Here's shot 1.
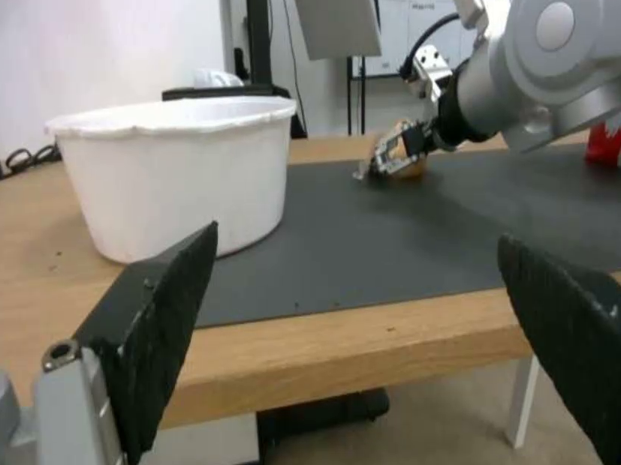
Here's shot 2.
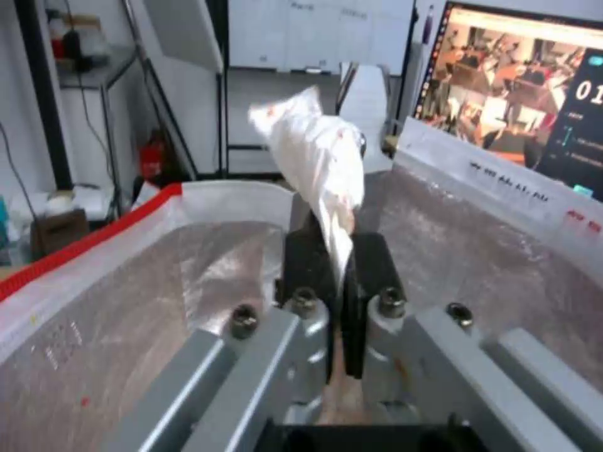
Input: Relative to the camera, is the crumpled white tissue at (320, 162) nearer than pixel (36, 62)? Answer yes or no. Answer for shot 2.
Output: yes
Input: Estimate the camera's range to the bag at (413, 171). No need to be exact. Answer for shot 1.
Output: The depth of the bag at (413, 171) is 51 cm.
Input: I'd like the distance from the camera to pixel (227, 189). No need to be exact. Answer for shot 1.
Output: The photo places pixel (227, 189) at a depth of 30 cm.
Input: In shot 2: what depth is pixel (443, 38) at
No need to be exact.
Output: The camera's distance to pixel (443, 38) comes out to 108 cm.
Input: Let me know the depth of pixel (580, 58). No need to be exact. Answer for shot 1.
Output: The distance from the camera to pixel (580, 58) is 25 cm.
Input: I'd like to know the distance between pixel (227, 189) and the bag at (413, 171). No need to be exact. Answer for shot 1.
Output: Between pixel (227, 189) and the bag at (413, 171), the distance is 30 cm.
